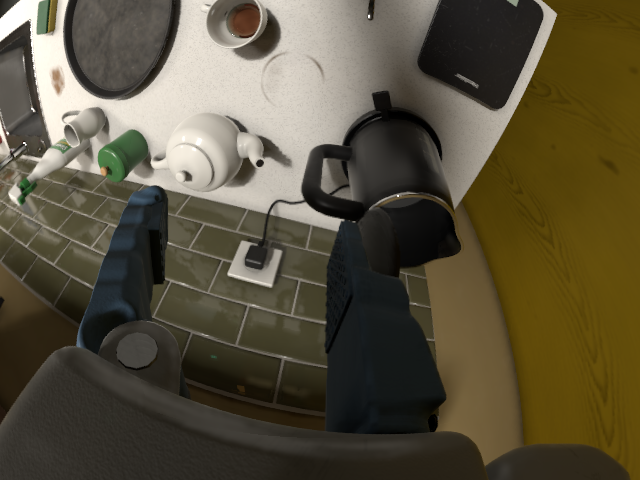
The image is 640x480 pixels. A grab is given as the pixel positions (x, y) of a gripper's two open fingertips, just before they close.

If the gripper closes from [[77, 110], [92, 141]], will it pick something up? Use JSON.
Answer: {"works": true}

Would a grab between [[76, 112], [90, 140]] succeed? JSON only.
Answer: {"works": true}

